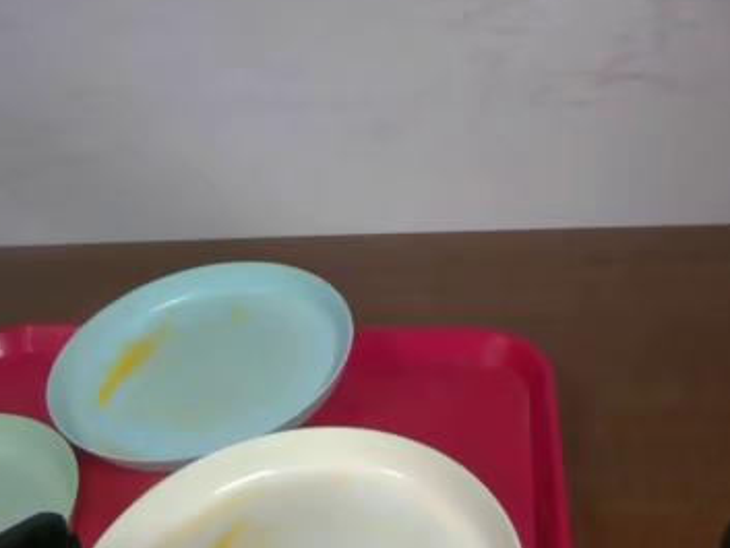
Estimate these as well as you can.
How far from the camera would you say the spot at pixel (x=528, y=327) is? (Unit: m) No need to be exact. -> About 0.46 m.
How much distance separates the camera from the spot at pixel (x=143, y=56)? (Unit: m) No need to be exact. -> About 0.59 m.
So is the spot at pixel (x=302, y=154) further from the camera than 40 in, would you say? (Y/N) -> N.
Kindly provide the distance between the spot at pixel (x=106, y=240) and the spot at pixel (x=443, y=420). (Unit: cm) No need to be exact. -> About 44 cm.
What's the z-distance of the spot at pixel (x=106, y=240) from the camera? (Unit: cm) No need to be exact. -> About 68 cm.
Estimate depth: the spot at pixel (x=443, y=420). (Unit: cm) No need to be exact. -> About 38 cm.
